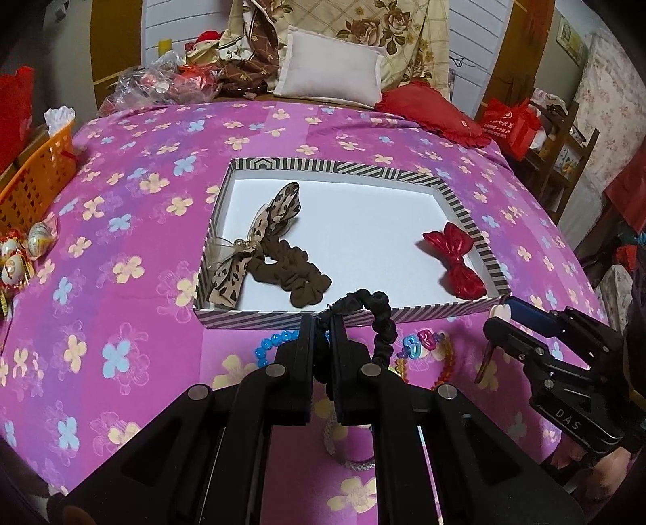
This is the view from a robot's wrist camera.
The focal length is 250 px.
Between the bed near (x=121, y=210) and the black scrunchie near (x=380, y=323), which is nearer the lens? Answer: black scrunchie
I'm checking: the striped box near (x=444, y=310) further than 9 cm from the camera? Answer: yep
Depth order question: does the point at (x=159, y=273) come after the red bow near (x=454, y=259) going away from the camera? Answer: nope
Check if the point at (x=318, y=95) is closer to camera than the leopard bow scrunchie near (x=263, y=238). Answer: nope
